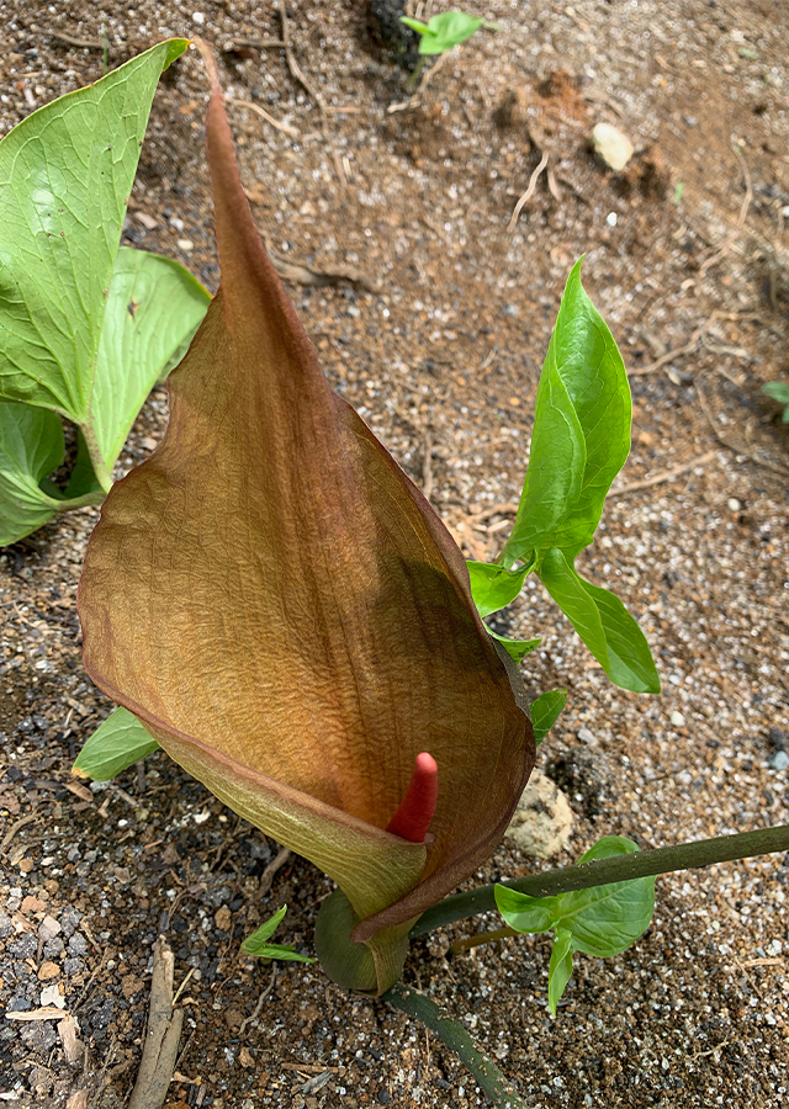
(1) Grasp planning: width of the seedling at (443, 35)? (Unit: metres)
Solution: 0.013 meters
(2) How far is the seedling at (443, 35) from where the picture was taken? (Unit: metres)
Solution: 0.425 meters
